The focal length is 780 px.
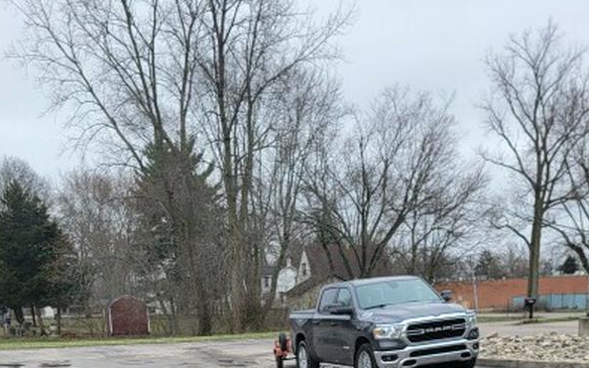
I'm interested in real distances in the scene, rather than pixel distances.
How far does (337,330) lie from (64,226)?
5687cm

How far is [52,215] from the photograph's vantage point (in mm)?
69155

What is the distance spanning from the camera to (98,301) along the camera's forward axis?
2315 inches

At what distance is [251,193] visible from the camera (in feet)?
138

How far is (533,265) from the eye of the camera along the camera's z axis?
56.2 m

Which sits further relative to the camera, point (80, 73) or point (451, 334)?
point (80, 73)

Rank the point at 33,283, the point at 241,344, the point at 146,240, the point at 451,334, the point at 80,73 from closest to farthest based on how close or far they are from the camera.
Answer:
the point at 451,334, the point at 241,344, the point at 80,73, the point at 146,240, the point at 33,283

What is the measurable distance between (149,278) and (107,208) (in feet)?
54.4

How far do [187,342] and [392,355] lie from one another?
18.9m

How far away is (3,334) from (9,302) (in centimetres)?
310

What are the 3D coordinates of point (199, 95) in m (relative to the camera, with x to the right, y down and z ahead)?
(-5.04, -4.69, 41.44)

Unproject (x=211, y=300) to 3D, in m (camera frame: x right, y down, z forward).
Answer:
(-4.27, 5.99, 40.11)

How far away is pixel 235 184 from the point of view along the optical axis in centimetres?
4002

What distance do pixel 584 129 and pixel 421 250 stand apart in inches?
556

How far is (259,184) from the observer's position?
4354 cm

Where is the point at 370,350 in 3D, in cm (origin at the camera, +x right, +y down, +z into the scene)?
(122, 268, 1248)

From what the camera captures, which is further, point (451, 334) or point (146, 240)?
point (146, 240)

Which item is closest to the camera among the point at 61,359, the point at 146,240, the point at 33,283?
the point at 61,359

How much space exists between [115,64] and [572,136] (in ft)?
104

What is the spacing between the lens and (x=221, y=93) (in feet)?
132

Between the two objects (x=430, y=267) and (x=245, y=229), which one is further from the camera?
(x=430, y=267)

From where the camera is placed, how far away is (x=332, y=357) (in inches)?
557

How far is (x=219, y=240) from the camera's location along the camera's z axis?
133ft
